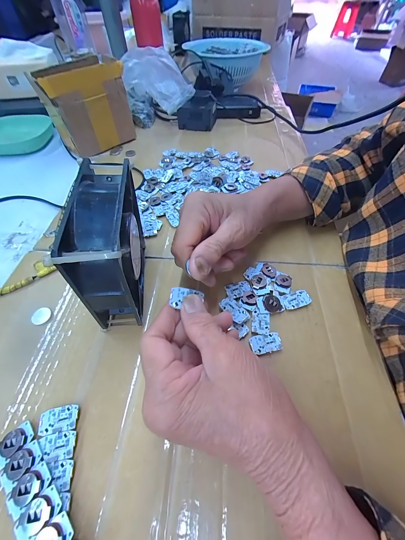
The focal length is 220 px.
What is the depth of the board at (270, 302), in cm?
23.4
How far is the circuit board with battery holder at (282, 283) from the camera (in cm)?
25.1
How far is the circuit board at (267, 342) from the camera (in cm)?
21.5
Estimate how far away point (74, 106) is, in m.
0.367
